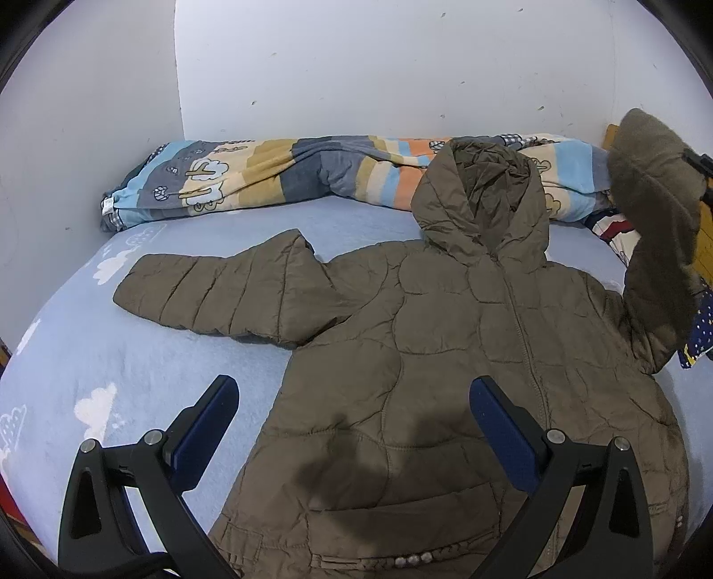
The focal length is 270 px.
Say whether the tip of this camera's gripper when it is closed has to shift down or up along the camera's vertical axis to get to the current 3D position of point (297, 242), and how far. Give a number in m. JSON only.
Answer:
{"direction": "up", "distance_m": 0.106}

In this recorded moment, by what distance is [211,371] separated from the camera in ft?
0.908

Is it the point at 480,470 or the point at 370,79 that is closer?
the point at 480,470

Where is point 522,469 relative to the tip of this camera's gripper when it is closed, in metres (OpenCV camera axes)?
(0.050, 0.016, -0.072)

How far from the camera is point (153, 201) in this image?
551 mm

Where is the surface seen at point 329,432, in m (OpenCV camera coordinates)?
(-0.022, 0.108, 0.201)

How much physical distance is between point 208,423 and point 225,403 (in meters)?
0.015

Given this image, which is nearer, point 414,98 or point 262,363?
point 262,363

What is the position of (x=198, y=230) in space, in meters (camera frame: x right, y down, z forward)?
(-0.363, -0.157, 0.547)

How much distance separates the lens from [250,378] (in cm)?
27.3

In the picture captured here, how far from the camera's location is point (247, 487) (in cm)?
16.2

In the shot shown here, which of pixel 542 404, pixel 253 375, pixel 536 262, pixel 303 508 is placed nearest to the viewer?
pixel 303 508

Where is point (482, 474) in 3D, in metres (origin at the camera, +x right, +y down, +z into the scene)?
(0.100, 0.139, 0.167)

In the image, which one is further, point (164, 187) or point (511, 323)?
point (164, 187)

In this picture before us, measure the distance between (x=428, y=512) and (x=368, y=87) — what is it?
1125mm

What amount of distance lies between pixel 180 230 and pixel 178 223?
5.3 centimetres

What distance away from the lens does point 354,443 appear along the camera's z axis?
7.71 inches

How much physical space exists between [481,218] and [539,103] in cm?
82.5

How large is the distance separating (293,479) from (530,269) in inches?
16.80

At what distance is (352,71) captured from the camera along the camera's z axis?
74.4 cm

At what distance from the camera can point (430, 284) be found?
343 millimetres

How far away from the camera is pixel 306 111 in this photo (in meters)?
0.857

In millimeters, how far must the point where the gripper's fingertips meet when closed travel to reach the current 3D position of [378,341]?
137

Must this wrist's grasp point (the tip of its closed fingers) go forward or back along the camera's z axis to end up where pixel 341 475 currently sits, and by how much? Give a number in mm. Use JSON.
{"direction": "forward", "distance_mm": 46}

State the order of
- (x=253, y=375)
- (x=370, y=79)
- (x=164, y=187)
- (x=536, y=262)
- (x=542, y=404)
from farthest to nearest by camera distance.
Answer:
(x=370, y=79) → (x=164, y=187) → (x=536, y=262) → (x=253, y=375) → (x=542, y=404)

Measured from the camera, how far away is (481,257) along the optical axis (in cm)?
38.7

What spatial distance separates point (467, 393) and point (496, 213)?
41.2 cm
